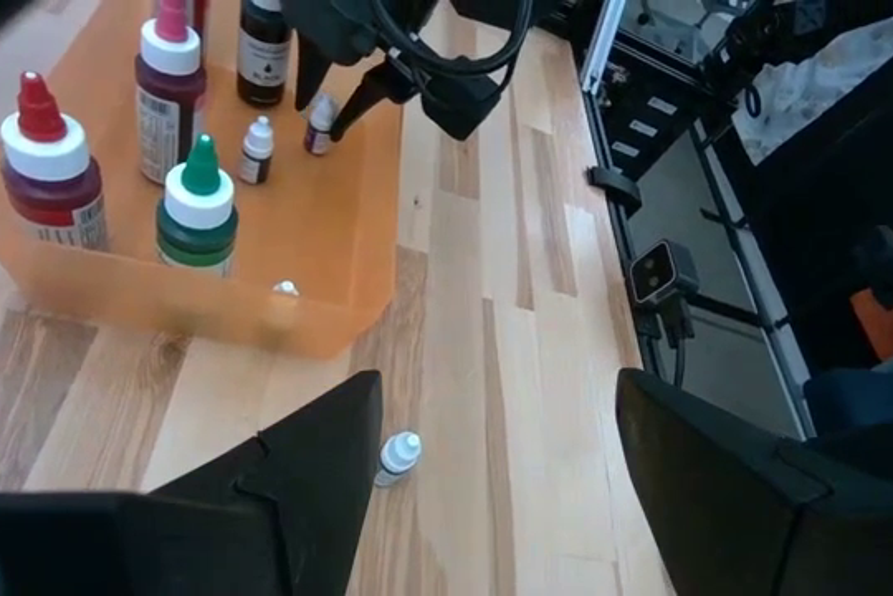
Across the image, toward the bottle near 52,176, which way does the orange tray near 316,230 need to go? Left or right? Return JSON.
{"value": "left"}

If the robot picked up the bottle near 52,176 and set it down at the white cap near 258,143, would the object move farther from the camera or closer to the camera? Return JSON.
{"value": "farther"}

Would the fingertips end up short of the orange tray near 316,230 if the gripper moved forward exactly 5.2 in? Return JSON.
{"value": true}

